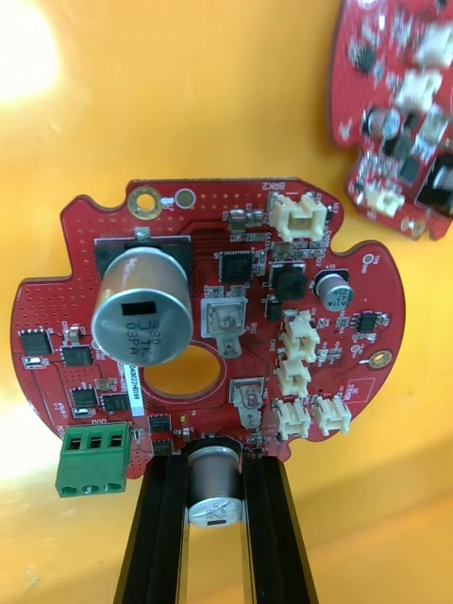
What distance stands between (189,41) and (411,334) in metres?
0.128

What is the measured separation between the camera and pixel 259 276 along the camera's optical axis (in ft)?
0.313

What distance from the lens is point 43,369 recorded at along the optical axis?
9.8cm

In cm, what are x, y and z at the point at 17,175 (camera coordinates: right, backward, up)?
(-4.9, -9.0, 2.9)

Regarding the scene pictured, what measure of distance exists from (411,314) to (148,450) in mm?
108

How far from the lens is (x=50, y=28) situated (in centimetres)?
8.1

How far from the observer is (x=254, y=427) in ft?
0.396

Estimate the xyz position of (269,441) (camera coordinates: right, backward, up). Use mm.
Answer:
(18, -125, -50)

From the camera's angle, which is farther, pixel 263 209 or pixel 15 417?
pixel 15 417

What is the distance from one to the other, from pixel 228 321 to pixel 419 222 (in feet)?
0.236

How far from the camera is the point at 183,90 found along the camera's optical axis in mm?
93

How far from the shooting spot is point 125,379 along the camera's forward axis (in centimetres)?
10.3

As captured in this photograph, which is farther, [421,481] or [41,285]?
[421,481]

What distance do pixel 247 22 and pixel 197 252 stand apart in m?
0.059

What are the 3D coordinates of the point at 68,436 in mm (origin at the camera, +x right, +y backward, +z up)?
(-43, -107, -42)

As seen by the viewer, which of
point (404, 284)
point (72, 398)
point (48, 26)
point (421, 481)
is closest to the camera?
point (48, 26)

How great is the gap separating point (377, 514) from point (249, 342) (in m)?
0.143

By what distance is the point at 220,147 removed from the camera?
0.330 ft

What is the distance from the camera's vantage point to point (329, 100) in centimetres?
9.0

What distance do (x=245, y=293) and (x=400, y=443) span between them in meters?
0.126

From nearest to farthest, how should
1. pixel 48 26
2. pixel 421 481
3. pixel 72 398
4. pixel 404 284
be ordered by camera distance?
pixel 48 26, pixel 72 398, pixel 404 284, pixel 421 481

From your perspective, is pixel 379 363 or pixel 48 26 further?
pixel 379 363

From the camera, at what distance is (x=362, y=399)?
0.412ft
